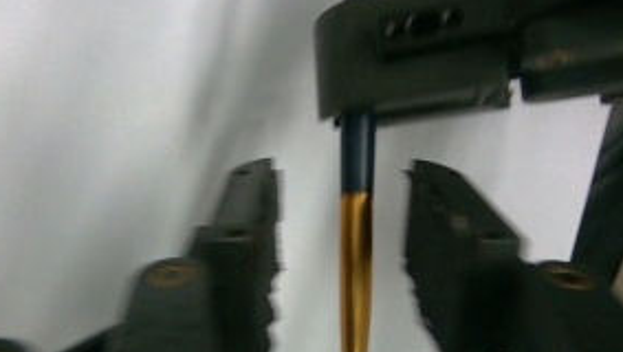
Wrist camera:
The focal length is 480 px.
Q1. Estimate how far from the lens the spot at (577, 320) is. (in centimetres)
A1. 6.4 cm

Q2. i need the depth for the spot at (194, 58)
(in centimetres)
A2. 18.5 cm

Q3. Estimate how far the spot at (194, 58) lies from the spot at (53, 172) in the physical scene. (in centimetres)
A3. 6.8 cm

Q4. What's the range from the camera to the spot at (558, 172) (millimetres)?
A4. 213 mm

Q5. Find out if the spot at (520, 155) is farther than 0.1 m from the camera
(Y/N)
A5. Y

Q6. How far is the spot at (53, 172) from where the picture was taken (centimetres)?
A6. 17.3 cm

